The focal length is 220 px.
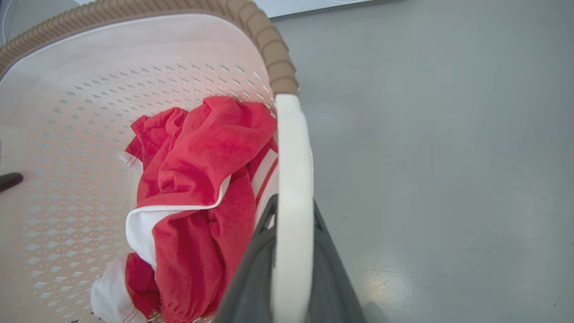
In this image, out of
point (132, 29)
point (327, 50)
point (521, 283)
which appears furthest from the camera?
point (327, 50)

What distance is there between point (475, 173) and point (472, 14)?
24.8 cm

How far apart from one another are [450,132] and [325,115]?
197 mm

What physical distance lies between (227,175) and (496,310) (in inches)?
15.88

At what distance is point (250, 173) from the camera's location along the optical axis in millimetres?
163

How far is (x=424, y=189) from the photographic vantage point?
0.341 m

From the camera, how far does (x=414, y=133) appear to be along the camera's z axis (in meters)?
0.353

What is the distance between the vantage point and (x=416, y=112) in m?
0.354

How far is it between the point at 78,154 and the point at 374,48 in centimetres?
45.8

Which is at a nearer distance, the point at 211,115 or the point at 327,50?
the point at 211,115

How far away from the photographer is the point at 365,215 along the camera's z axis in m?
0.374

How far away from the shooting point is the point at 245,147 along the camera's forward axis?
0.482 feet

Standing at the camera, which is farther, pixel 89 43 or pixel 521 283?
pixel 521 283

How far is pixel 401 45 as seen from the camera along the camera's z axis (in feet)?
1.213

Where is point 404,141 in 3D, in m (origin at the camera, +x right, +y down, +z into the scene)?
(0.190, -0.061, 0.358)

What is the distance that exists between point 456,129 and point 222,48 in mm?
351

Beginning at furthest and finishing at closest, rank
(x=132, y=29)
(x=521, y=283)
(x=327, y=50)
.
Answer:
(x=327, y=50), (x=521, y=283), (x=132, y=29)

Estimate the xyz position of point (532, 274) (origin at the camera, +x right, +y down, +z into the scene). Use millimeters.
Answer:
(326, 126, 276)

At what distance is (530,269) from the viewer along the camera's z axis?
0.277m

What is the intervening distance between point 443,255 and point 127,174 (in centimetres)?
44.5

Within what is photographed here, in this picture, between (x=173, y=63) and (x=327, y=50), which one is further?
(x=327, y=50)

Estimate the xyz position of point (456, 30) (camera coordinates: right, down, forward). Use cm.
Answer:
(26.5, -23.5, 33.4)

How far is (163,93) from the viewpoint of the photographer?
0.648ft
